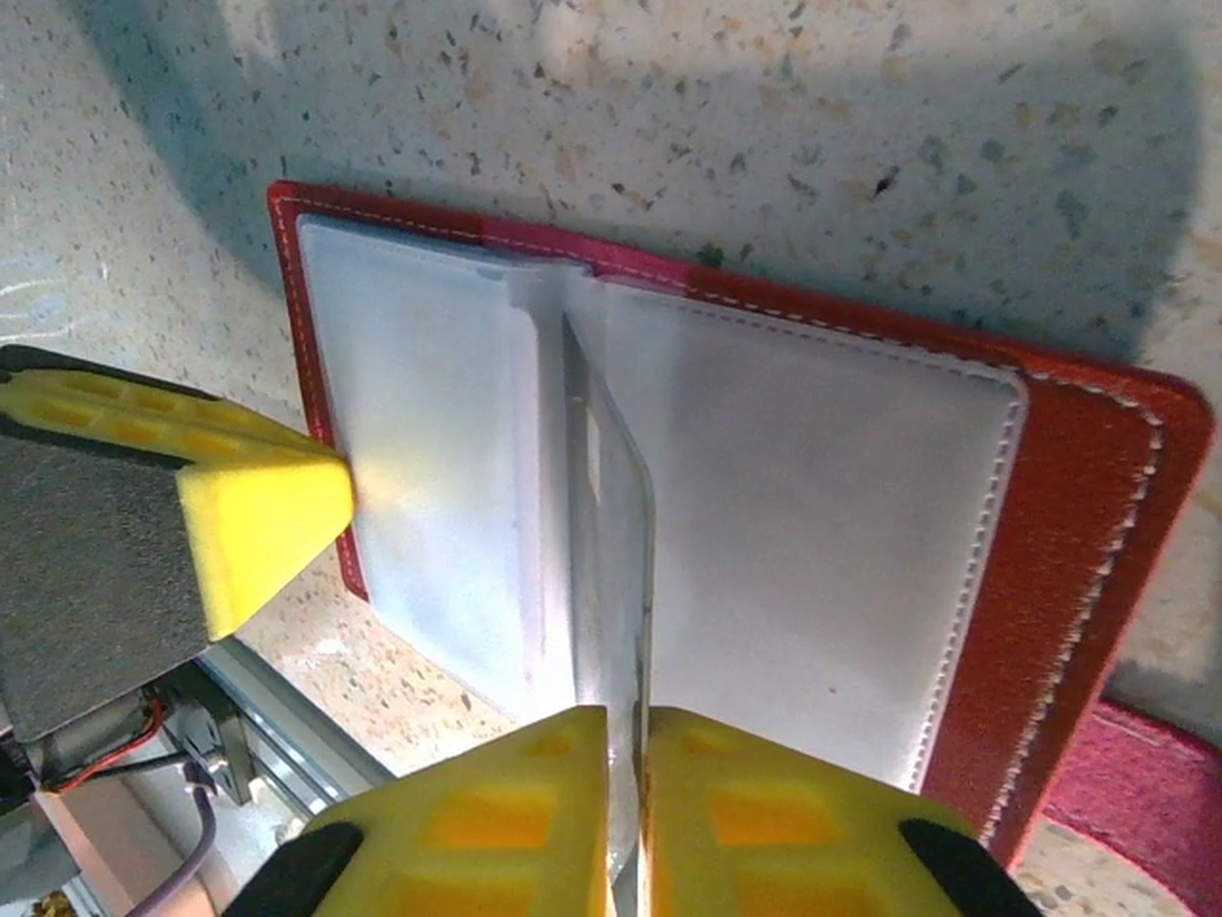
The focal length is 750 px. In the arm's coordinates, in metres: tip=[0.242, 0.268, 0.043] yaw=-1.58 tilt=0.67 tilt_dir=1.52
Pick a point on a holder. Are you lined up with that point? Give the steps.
Holder: pixel (1098, 516)
Going straight down, the gripper lands at: (729, 642)
Error right in the picture ~ 0.041 m
Error up in the picture ~ 0.035 m
Picture right, in the arm's axes = (cos(yaw), sin(yaw)) = (cos(-1.58), sin(-1.58)) = (-0.009, -1.000)
Picture up, in the arm's axes = (-sin(yaw), cos(yaw)) = (1.000, -0.009)
Move = error right * picture right + error up * picture up = 0.041 * (-0.009, -1.000) + 0.035 * (1.000, -0.009) = (0.035, -0.041) m
New position = tip + move = (0.242, 0.268) + (0.035, -0.041) = (0.277, 0.227) m
Length of the move = sqrt(0.035**2 + (-0.041)**2) = 0.054 m
Lined up (within 0.02 m)? 0.054 >= 0.02, so no
